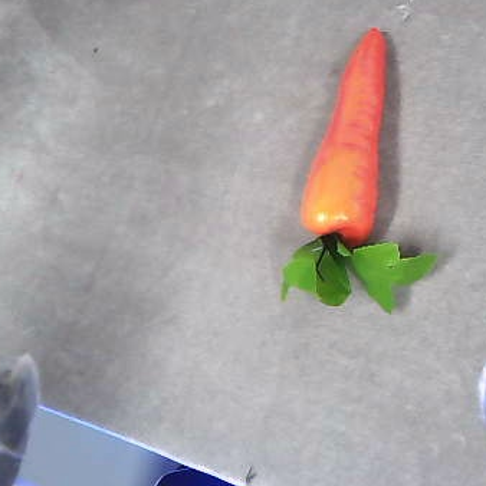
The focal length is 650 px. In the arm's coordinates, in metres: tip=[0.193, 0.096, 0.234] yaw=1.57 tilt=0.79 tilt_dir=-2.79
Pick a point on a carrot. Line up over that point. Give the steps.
Carrot: at (347, 150)
Where the gripper would land: (402, 455)
Error right in the picture ≈ -0.016 m
Error up in the picture ≈ 0.158 m
Picture right, in the arm's axes = (cos(yaw), sin(yaw)) = (cos(1.57), sin(1.57)) = (0.001, 1.000)
Picture up, in the arm's axes = (-sin(yaw), cos(yaw)) = (-1.000, 0.001)
Move = error right × picture right + error up × picture up = -0.016 × (0.001, 1.000) + 0.158 × (-1.000, 0.001) = (-0.158, -0.016) m
Goal = tip + move = (0.193, 0.096) + (-0.158, -0.016) = (0.035, 0.080) m
Distance to move = √((-0.158)² + (-0.016)²) = 0.159 m
Lined up before moving (within 0.02 m)? 0.159 ≥ 0.02, so no
